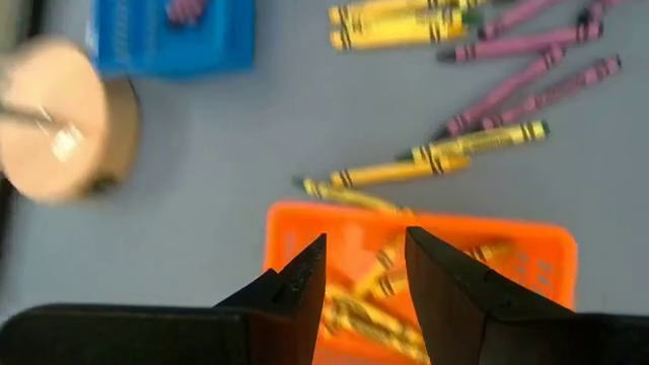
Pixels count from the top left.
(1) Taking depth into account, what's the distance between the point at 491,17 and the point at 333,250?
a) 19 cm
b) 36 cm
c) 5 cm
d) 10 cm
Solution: a
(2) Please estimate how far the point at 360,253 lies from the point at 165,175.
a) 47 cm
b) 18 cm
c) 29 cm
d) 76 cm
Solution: b
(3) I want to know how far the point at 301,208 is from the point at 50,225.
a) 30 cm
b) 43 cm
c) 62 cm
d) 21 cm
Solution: a
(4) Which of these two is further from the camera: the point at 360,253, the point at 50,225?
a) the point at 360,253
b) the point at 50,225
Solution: b
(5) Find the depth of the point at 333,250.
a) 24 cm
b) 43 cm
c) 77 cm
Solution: a
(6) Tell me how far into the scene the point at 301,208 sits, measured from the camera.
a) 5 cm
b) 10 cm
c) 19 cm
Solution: c
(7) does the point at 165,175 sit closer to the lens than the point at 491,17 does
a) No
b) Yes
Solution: a
